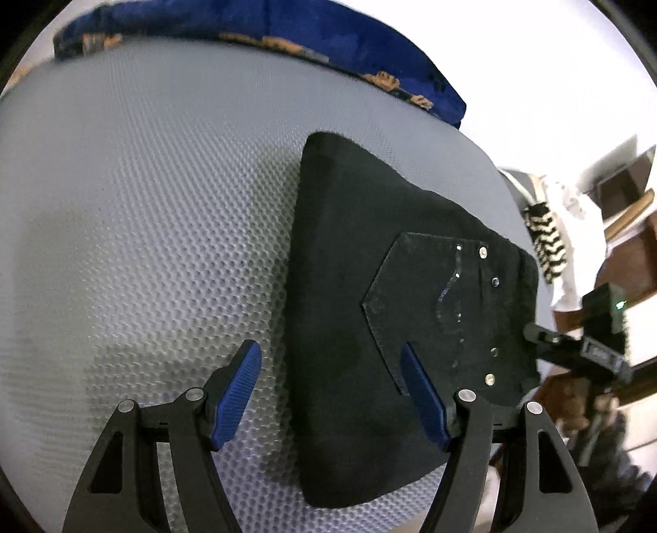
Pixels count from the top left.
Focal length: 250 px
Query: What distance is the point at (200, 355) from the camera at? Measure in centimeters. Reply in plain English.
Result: The z-distance from the camera to the point at (200, 355) is 11.5 centimeters.
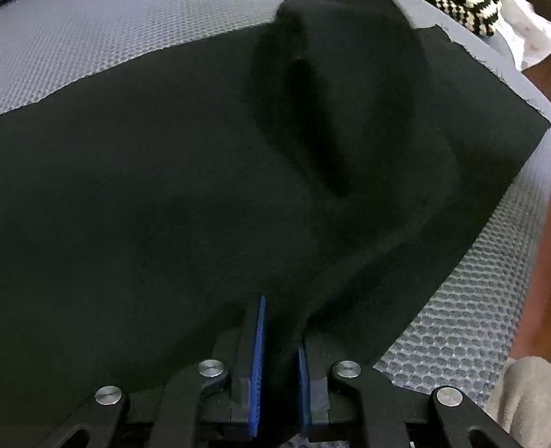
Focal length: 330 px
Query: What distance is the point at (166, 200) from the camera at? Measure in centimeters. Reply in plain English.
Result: The z-distance from the camera to the point at (166, 200) is 14.4 centimeters.
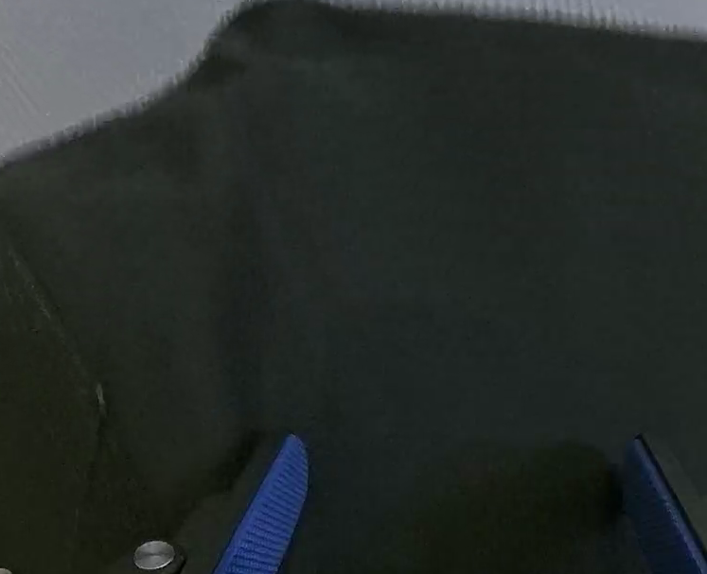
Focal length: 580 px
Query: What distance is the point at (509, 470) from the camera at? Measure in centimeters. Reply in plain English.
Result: The z-distance from the camera to the point at (509, 470) is 12.0 centimeters.
